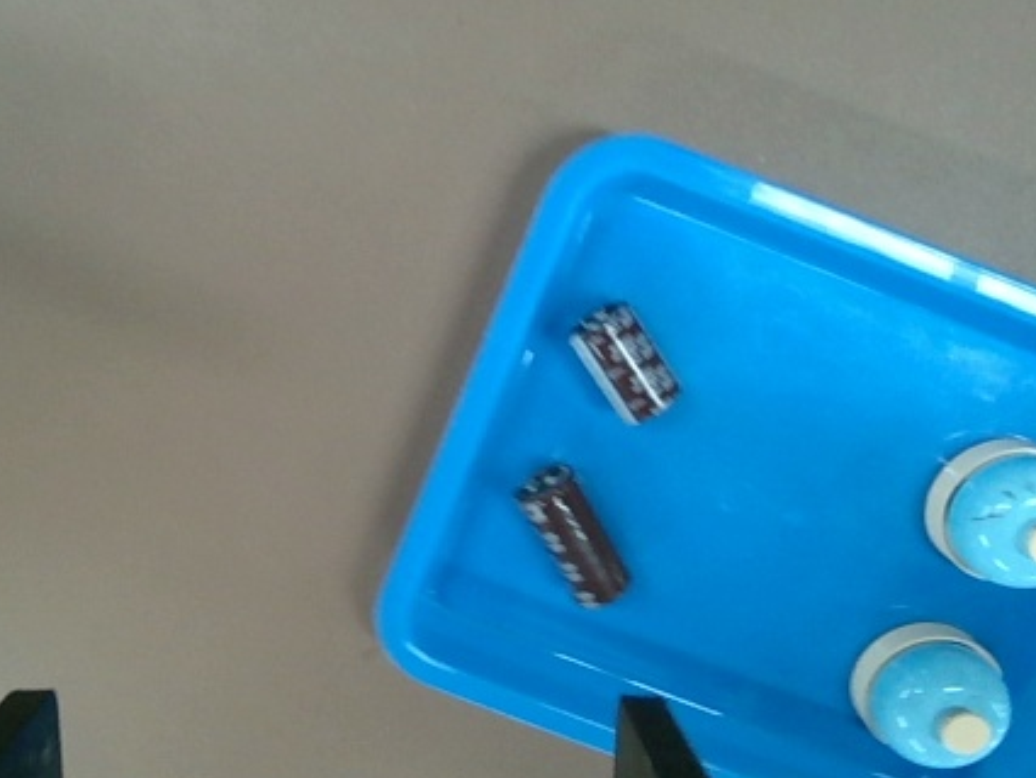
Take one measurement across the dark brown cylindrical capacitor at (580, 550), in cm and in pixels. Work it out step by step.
Real span ~ 6.4 cm
Edge pixels: (537, 473), (609, 600)
Apparent span = sqrt((609 - 537)**2 + (600 - 473)**2) = 146 px
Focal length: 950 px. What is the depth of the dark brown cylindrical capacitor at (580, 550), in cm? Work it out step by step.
Distance from the camera = focal length * real span / apparent span = 950 * 6.4 / 146 = 41.6 cm
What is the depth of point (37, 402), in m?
0.455
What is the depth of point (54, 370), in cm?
45.0
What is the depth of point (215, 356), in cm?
44.2
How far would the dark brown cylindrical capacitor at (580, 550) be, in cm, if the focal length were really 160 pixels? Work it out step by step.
Distance from the camera = focal length * real span / apparent span = 160 * 6.4 / 146 = 7.0 cm
